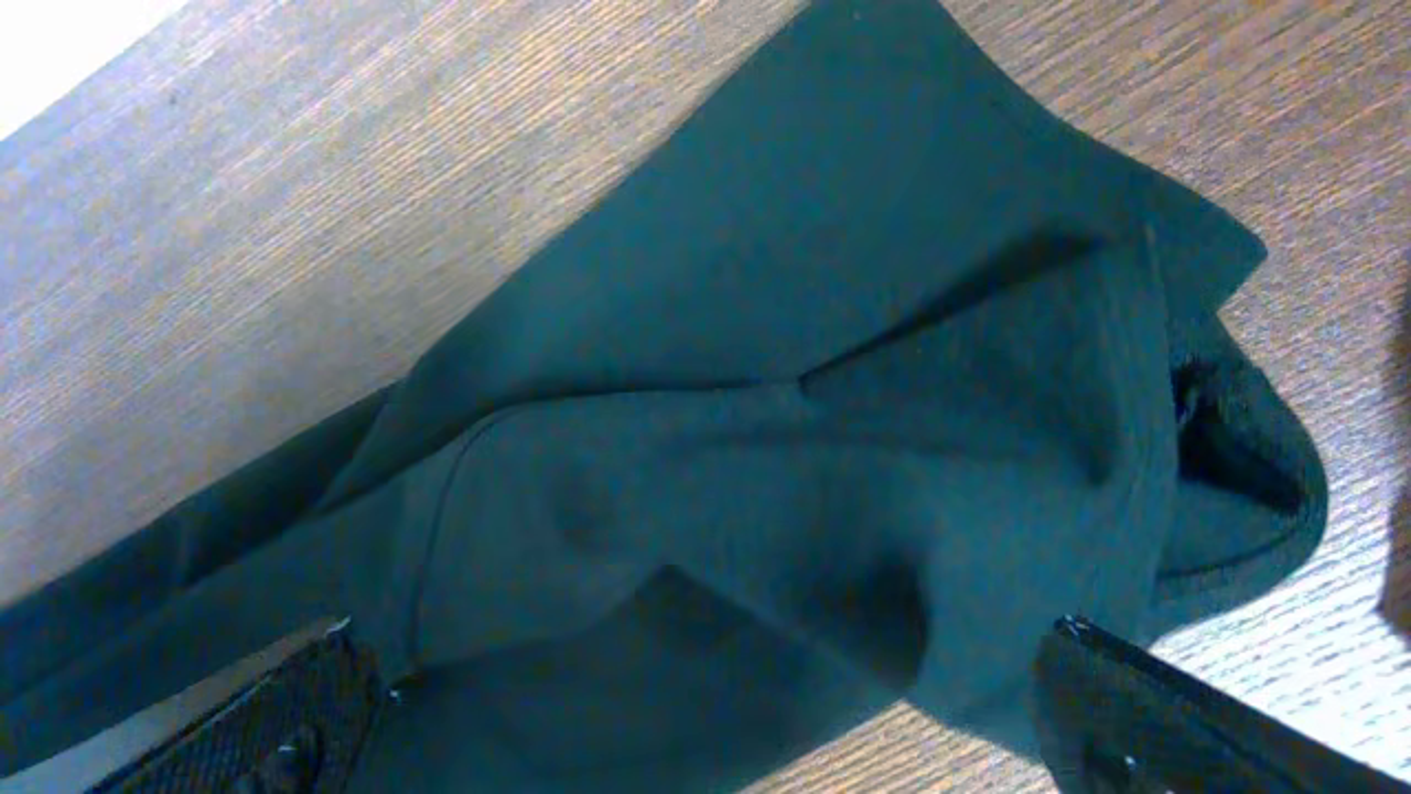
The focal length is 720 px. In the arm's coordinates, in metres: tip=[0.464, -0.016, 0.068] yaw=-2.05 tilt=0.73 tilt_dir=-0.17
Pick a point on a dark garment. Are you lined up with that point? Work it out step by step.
Dark garment: at (849, 420)
Going straight down, the gripper lands at: (779, 627)
Error right in the picture ≈ 0.018 m
Error up in the picture ≈ 0.046 m
Picture right, in the arm's axes = (cos(yaw), sin(yaw)) = (cos(-2.05), sin(-2.05)) = (-0.461, -0.887)
Picture up, in the arm's axes = (-sin(yaw), cos(yaw)) = (0.887, -0.461)
Move = error right × picture right + error up × picture up = 0.018 × (-0.461, -0.887) + 0.046 × (0.887, -0.461) = (0.033, -0.037) m
New position = tip + move = (0.464, -0.016) + (0.033, -0.037) = (0.497, -0.053) m
Length of the move = √(0.033² + (-0.037)²) = 0.050 m
Lined up (within 0.02 m)? 0.050 ≥ 0.02, so no
